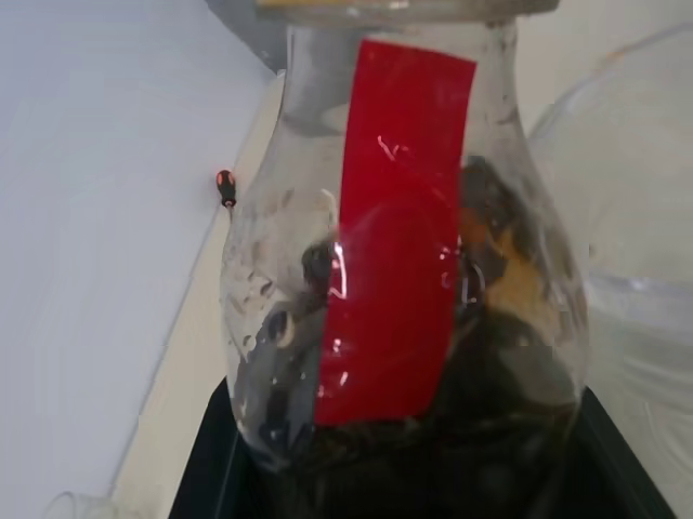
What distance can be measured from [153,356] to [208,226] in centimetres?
19.9

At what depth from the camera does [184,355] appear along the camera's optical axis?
538 millimetres

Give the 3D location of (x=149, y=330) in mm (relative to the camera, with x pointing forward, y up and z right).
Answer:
(523, -82, -242)

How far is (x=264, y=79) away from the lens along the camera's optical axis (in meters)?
0.805

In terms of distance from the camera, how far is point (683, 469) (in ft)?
0.582

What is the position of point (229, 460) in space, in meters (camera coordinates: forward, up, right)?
(0.061, -0.028, -0.017)

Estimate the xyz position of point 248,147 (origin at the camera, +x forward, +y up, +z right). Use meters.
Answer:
(0.711, 0.195, -0.163)

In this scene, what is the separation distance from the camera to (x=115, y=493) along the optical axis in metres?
0.447

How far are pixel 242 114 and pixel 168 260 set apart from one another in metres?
0.312

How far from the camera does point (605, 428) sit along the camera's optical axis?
6.7 cm

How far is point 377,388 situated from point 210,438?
29 millimetres

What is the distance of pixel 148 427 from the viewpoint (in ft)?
1.603

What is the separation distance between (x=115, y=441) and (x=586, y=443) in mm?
520

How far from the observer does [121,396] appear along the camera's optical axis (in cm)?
48.1

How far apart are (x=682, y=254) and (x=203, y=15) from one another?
80.1 centimetres

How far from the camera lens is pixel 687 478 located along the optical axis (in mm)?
176

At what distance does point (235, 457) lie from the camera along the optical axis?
0.200 feet
